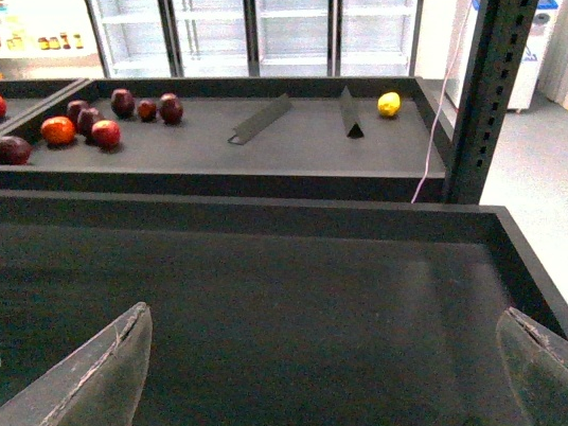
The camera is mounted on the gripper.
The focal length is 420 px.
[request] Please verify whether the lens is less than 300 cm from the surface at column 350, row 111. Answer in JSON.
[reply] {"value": true}
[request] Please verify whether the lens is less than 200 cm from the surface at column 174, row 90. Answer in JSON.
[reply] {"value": true}
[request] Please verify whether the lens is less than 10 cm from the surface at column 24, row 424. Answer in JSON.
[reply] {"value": true}
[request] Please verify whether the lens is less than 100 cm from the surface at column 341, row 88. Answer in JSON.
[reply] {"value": false}
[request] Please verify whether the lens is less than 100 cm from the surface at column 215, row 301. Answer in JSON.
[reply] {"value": true}
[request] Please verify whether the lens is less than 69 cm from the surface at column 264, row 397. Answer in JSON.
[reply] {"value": true}
